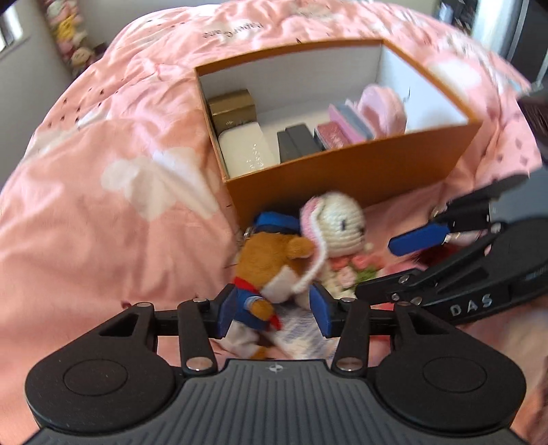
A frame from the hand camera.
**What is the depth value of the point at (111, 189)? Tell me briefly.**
23 cm, roughly.

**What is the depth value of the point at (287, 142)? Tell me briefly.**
25 cm, roughly.

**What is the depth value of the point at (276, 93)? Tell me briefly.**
35 cm, roughly.

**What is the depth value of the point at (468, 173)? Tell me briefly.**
29 cm, roughly.

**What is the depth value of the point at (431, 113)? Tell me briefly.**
28 cm, roughly.

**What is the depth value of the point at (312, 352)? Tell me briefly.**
19 cm, roughly.

